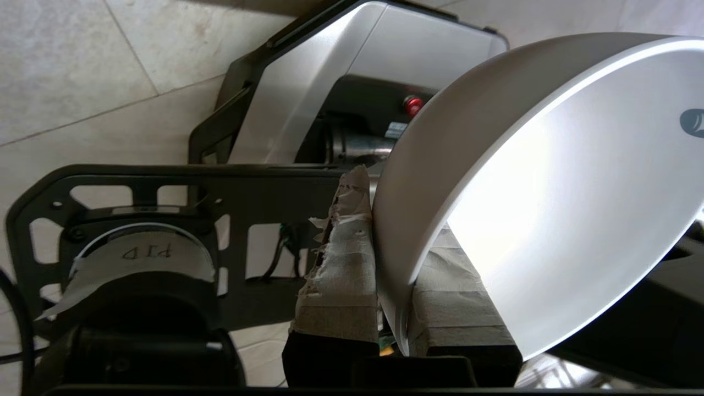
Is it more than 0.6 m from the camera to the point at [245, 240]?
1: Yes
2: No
2
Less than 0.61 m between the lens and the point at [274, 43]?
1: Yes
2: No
1
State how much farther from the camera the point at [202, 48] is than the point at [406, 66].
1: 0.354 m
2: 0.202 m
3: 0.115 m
3
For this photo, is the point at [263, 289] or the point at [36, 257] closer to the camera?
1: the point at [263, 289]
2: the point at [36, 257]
2
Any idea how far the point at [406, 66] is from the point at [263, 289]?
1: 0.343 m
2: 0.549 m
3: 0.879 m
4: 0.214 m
1
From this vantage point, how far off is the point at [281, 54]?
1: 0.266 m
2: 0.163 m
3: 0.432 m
3
